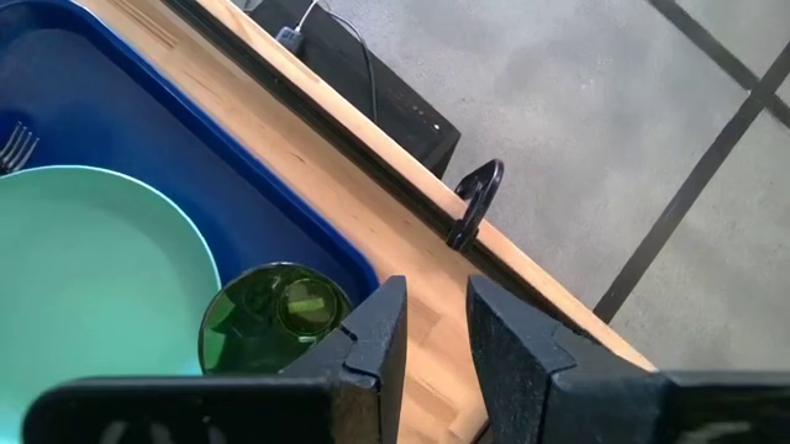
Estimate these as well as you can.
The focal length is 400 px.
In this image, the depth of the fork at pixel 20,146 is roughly 14.2 inches.
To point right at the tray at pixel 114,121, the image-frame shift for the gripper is up.
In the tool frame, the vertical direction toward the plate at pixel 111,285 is down.
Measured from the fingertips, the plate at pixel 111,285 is 14.8 inches away.
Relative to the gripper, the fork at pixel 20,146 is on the left.
